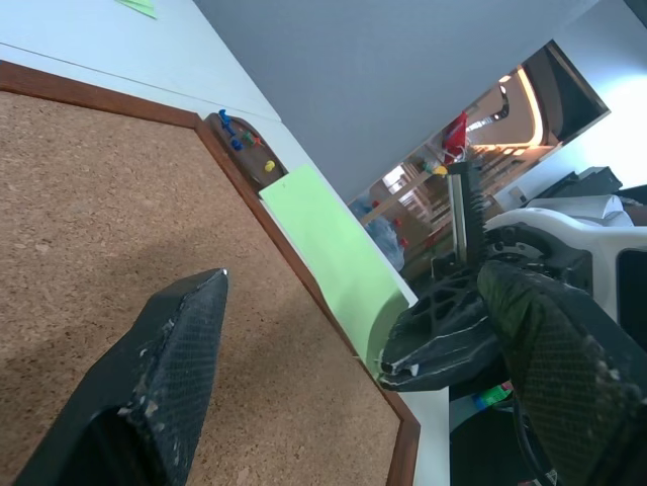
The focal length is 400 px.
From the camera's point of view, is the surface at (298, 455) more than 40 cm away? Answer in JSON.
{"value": false}
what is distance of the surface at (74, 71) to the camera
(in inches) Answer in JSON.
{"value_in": 9.4}
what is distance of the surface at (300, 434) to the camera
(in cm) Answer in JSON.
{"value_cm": 18.8}
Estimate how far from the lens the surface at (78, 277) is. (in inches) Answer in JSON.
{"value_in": 5.7}
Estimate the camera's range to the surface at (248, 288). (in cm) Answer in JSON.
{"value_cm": 22.6}
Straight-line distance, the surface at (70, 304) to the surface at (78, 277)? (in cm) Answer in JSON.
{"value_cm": 1.2}
